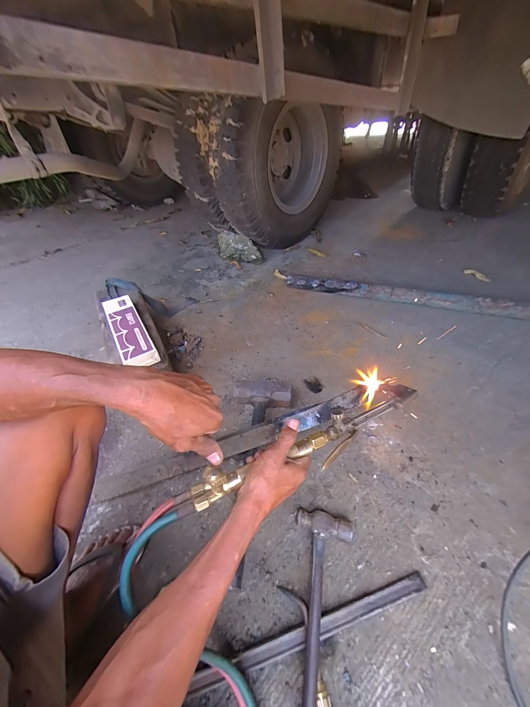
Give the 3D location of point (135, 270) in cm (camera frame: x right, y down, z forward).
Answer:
(-66.4, -42.8, 137.6)

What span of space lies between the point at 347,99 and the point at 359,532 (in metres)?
1.268

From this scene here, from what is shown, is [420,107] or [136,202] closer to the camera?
[420,107]

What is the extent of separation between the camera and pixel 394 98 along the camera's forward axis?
3.479 feet

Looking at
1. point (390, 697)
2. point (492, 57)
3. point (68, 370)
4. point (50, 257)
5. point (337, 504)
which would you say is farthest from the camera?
point (50, 257)

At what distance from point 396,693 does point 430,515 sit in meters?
0.264

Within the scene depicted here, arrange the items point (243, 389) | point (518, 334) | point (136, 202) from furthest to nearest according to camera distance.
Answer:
point (136, 202) → point (518, 334) → point (243, 389)

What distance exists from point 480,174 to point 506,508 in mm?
1534

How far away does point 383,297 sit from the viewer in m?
1.039

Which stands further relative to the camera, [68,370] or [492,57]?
[492,57]

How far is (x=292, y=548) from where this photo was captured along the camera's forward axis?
51.7 cm

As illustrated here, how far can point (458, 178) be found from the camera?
4.640ft

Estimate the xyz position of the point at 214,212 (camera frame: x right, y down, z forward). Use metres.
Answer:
(-0.244, -0.685, 1.300)

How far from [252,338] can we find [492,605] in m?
0.822

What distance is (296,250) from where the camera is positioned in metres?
1.465

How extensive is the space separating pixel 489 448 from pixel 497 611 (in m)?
0.310

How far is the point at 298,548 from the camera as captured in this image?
0.517 meters

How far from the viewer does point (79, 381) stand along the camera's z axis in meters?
0.285

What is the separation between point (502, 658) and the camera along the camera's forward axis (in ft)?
1.304

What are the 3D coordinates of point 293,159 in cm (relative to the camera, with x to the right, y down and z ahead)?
(15.1, -104.5, 144.4)

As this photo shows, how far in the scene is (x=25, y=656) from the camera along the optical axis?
0.306m

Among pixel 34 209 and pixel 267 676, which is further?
pixel 34 209

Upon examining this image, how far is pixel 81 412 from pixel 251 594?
42.9 centimetres
